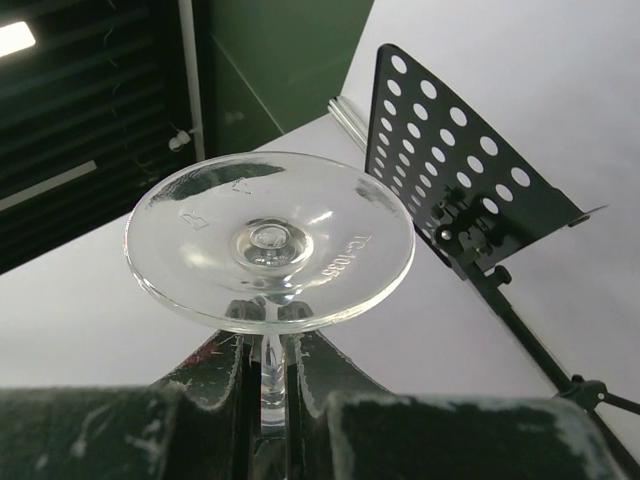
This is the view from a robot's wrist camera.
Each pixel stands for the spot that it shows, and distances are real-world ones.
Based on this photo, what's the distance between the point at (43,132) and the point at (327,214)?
224.4 cm
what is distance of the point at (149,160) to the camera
254.6 cm
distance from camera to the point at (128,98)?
205.8 cm
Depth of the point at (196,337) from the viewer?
78.8 cm
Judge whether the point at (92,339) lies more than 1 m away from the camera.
No
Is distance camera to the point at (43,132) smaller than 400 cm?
Yes
